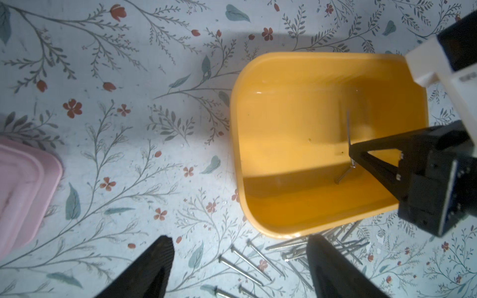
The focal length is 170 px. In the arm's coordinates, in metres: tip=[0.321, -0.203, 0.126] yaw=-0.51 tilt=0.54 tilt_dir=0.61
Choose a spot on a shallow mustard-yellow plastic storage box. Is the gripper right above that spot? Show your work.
Shallow mustard-yellow plastic storage box: pixel (295, 92)
Going straight down, the gripper lands at: (214, 194)
Gap right in the picture ~ 0.109 m
Gap up in the picture ~ 0.123 m
Picture right, in the arm's axes = (cos(yaw), sin(yaw)) = (cos(-0.51), sin(-0.51)) = (0.873, -0.488)
Picture up, in the arm's axes = (-sin(yaw), cos(yaw)) = (0.488, 0.873)
Move = gap right * picture right + gap up * picture up = 0.109 * (0.873, -0.488) + 0.123 * (0.488, 0.873) = (0.155, 0.054) m
Target = tip + move = (0.321, -0.203) + (0.155, 0.054) = (0.476, -0.149) m
Distance to move = sqrt(0.155**2 + 0.054**2) = 0.164 m
Lined up (within 0.02 m)? 0.164 >= 0.02, so no
